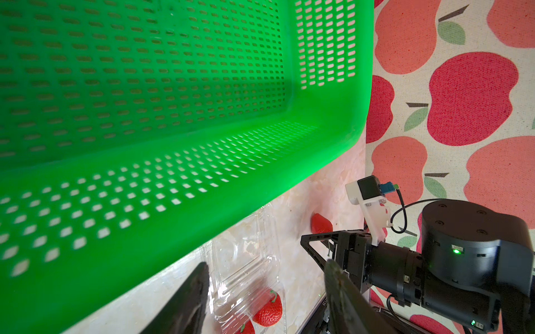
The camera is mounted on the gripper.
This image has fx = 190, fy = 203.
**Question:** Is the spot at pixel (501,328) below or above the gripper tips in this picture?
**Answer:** In the picture, the spot at pixel (501,328) is below the gripper tips.

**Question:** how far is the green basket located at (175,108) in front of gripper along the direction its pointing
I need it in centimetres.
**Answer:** Roughly 10.1 cm ahead of the tips.

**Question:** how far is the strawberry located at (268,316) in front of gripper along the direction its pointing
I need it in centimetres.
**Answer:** Roughly 6.6 cm ahead of the tips.

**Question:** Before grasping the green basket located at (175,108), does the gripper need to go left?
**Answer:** yes

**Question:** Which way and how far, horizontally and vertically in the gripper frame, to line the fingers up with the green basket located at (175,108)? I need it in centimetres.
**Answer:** Move the gripper 7.6 cm left and 5.6 cm up.

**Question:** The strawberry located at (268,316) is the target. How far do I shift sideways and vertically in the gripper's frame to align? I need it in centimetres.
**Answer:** To center the strawberry located at (268,316) on the tool axis, the gripper moves 0.5 cm right and 17.7 cm down.

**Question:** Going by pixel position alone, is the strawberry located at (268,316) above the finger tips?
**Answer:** No.

